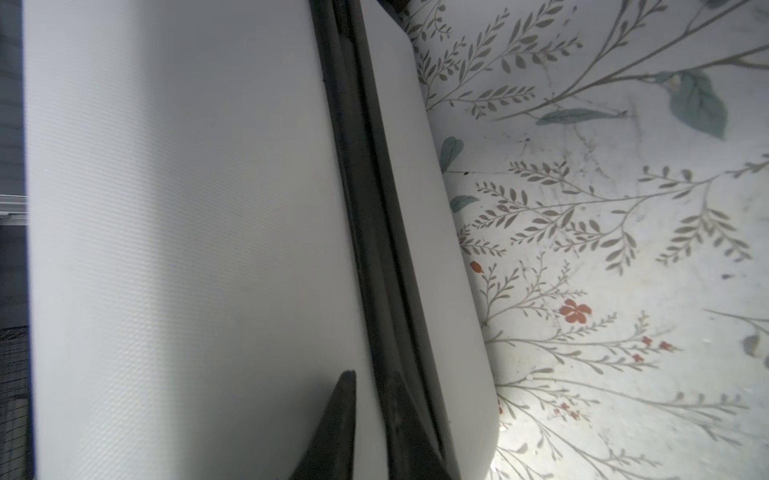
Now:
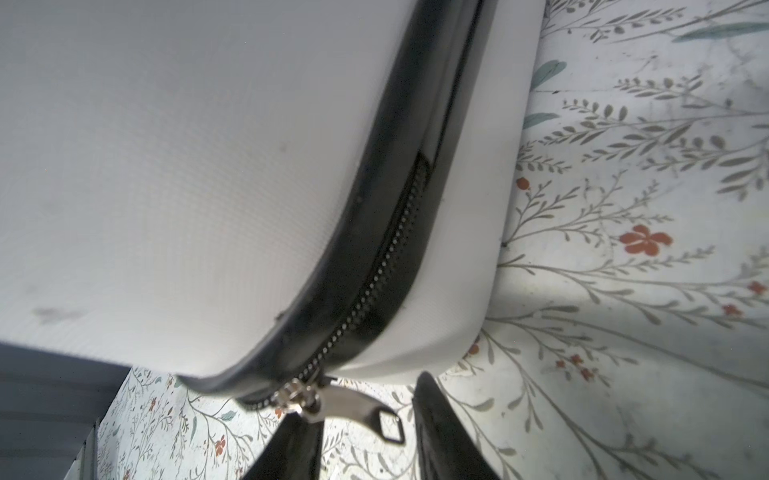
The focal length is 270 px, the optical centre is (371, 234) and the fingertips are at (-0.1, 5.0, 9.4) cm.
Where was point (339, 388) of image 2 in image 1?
out of view
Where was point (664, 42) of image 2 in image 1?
[530, 124]
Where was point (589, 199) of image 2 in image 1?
[528, 279]
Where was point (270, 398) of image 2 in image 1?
out of view
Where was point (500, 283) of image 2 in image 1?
[495, 356]
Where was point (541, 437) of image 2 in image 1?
[564, 462]
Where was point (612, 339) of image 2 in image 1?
[580, 388]
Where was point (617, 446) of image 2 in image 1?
[606, 458]
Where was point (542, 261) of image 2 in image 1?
[516, 335]
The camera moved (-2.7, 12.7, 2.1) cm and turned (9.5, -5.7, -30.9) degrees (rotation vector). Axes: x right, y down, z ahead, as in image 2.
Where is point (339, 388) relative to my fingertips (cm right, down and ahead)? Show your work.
In image 1: out of view, so can't triangulate
Depth ≈ 9.2 cm
Right of the camera ≈ -1.1 cm
Down from the camera ≈ 4.9 cm
Offset = (right, down, depth) − fingertips = (-1.1, 4.9, 9.2) − (-0.1, 5.0, 9.4) = (-1.0, -0.1, -0.2) cm
If I closed now, would that point be between the fingertips? yes
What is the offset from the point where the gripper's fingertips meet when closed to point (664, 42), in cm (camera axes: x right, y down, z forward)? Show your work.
In image 1: (530, 124)
Lens distortion: small
Without the rotation = (530, 124) rotated by (-9.5, 5.7, 30.9) degrees = (587, 272)
Disparity in y = 272 − 42 = 230 px
Pixels from centre = 272 − 234 = 38 px
Depth = (focal length × move down − pixels from centre × move ahead) / disparity = (270 × 12.7 − 38 × 2.1) / 230 = (3429 − 79.8) / 230 = 3349.2 / 230 = 14.6 cm
Right of the camera ≈ 15.9 cm
Down from the camera ≈ -9.7 cm
Offset = (right, down, depth) − fingertips = (15.9, -9.7, 14.6) − (-0.1, 5.0, 9.4) = (16.0, -14.7, 5.2) cm
If I closed now, would that point be between the fingertips? no
